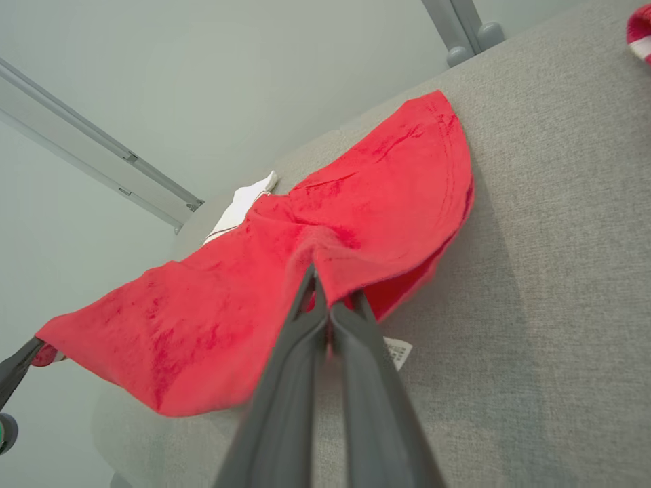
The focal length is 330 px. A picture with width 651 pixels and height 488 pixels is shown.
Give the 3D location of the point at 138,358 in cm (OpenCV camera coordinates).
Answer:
(-15.5, 9.5, 27.0)

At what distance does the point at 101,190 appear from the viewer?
0.98 meters

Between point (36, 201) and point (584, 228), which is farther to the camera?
point (36, 201)

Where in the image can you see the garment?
(291, 271)

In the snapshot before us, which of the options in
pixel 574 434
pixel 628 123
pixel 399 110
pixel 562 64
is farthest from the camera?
pixel 399 110

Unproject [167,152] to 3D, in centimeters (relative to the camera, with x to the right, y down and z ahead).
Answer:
(-49.2, -28.7, 102.3)

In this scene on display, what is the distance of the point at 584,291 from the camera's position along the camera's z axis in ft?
0.52

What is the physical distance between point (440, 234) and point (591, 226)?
75 millimetres

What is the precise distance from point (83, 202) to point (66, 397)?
53.6 centimetres

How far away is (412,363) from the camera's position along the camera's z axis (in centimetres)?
19.7

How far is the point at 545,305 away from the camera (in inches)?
6.60

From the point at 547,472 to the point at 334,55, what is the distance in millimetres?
713

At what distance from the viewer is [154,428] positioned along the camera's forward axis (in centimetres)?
36.3

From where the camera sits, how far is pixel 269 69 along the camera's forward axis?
71.8cm

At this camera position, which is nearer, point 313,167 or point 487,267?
point 487,267

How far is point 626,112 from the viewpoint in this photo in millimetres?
191

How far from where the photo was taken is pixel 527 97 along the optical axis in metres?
0.25

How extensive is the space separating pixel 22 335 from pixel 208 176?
0.65 m
